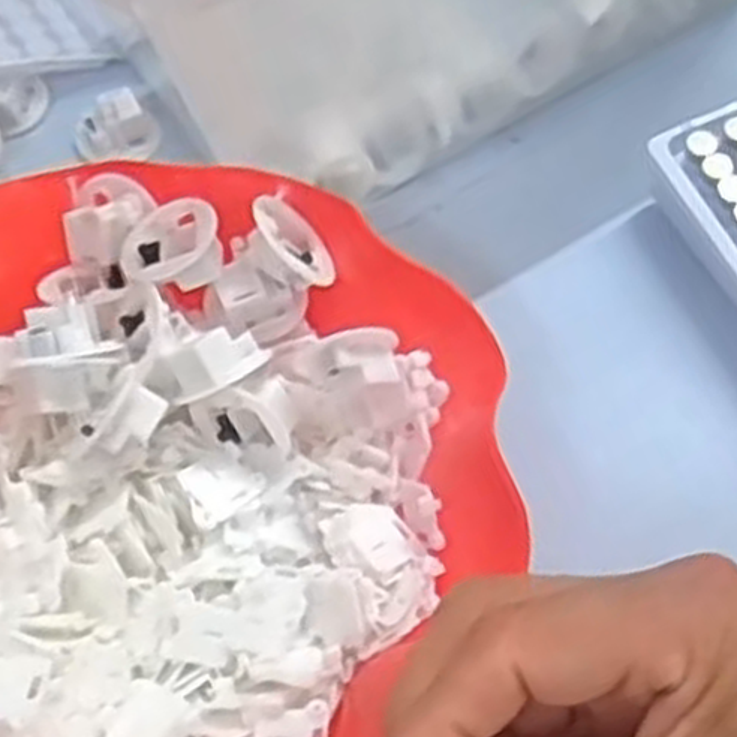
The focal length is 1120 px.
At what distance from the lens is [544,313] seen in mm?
425

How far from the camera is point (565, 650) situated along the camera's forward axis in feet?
0.69

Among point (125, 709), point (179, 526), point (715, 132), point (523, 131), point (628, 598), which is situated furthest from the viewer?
point (523, 131)

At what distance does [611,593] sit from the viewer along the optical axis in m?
0.21

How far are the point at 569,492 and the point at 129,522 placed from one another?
14.9 cm

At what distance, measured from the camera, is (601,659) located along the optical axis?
20.9 cm

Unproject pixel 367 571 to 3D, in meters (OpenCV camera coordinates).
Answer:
(0.000, 0.060, 0.329)

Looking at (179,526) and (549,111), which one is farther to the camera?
(549,111)

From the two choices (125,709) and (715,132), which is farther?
(715,132)

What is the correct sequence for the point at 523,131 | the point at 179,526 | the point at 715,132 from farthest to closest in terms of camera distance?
the point at 523,131 → the point at 715,132 → the point at 179,526

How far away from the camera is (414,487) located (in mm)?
342

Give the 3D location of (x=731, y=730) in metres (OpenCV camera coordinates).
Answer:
(0.070, 0.070, 0.205)

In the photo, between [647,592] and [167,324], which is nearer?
[647,592]

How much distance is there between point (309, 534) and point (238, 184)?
0.377 ft

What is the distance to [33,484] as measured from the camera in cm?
34.8

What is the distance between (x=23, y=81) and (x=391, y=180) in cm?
15.7

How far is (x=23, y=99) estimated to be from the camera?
492 mm

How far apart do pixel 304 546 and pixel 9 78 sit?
0.809 ft

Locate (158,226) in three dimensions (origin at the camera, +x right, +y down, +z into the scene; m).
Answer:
(-0.065, -0.043, 0.376)

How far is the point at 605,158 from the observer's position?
1.479 feet

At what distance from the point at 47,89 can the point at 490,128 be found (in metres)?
0.18

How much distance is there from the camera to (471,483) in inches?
12.69

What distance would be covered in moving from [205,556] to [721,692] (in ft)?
0.60
